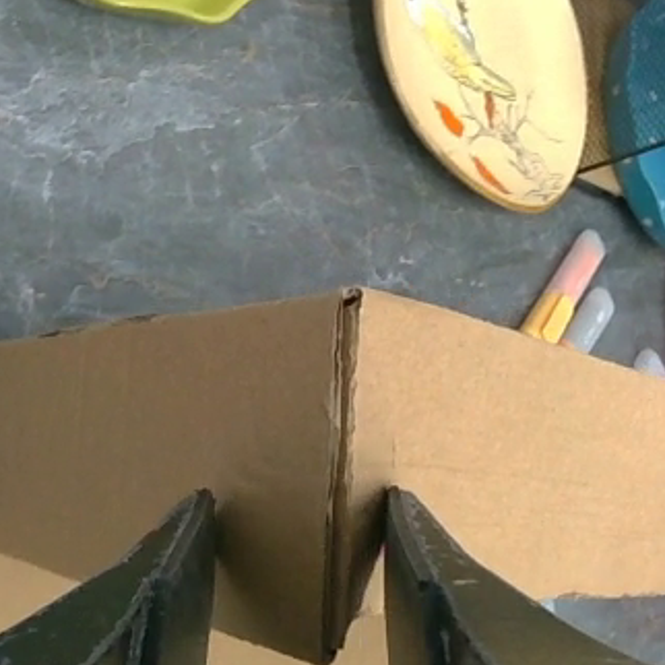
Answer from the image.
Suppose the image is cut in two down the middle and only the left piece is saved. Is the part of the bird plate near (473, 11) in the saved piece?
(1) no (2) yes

(1)

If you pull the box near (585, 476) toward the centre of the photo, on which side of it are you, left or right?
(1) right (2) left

(2)

